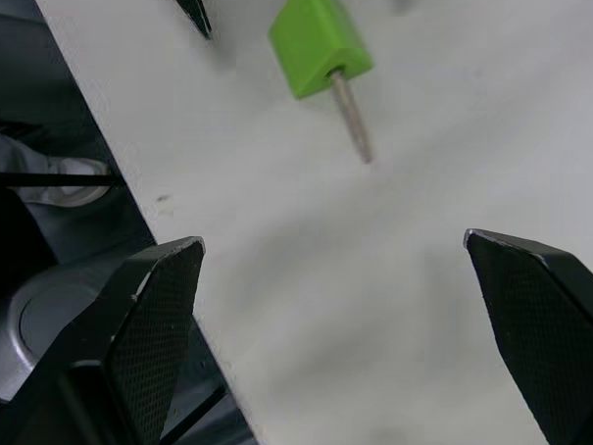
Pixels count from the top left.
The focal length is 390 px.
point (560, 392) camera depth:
7 centimeters
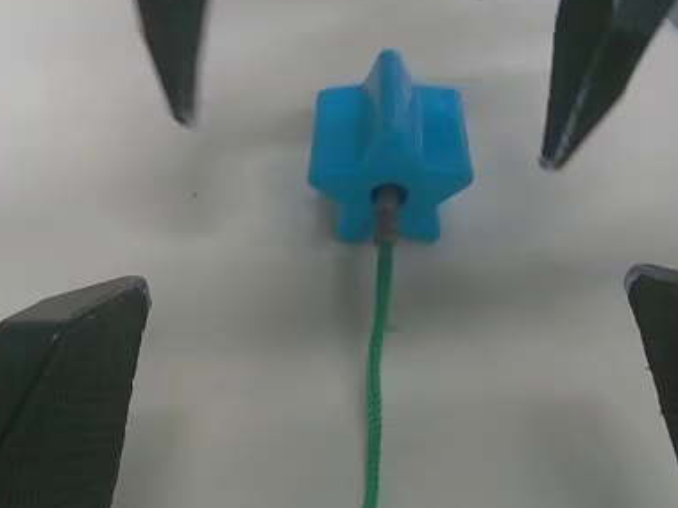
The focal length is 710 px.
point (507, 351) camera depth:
13 centimeters
